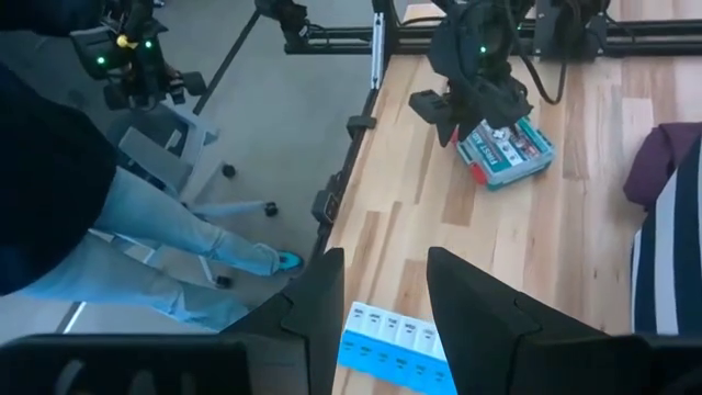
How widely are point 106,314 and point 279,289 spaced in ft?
2.816

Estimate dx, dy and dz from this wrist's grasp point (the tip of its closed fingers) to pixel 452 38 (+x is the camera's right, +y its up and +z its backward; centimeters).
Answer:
(10.1, 19.7, -28.5)

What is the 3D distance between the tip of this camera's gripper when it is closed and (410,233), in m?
0.509

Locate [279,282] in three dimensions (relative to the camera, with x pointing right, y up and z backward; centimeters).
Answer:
(-31.5, -35.8, -154.0)

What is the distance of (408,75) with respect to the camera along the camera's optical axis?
795 mm

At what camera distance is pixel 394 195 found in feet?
2.141

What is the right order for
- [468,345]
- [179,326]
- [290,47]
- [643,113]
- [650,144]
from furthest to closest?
[179,326], [290,47], [643,113], [650,144], [468,345]

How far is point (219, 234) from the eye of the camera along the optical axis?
4.070 feet

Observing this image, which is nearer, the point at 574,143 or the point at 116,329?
the point at 574,143

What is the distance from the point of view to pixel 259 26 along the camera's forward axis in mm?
2629

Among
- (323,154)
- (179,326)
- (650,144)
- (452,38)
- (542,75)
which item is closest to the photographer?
(452,38)

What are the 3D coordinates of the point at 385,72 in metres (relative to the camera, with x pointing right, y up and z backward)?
(0.077, 0.290, -0.814)

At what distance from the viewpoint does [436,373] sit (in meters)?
0.468

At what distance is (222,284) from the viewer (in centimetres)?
158.3

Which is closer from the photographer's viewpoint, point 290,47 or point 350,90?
point 290,47

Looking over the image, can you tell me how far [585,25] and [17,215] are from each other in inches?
45.55

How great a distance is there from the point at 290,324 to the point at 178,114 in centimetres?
144.6

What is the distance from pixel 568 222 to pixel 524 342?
1.936 feet

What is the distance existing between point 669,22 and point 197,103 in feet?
7.695

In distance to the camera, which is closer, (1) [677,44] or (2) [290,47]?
(1) [677,44]

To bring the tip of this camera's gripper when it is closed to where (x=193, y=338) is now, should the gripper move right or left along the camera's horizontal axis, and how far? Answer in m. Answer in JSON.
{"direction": "left", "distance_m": 0.026}

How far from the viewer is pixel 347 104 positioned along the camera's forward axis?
1994 mm

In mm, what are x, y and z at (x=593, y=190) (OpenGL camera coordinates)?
(391, 15, -571)

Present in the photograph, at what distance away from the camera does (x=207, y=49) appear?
262.8cm

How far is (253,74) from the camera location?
235.3cm

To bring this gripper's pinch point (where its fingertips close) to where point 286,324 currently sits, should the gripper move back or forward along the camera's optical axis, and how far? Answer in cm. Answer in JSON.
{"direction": "back", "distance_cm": 4.8}
